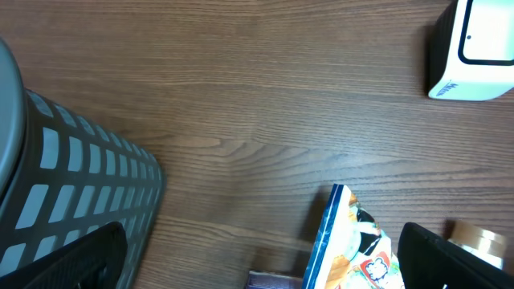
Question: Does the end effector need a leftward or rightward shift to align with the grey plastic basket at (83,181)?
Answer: left

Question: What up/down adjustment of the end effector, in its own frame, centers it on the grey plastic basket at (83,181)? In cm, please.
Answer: down by 3.9

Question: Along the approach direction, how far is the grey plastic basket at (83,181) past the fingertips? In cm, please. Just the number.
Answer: 9.4

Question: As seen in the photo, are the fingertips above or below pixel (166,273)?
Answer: above

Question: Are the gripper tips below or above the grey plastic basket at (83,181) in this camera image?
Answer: below

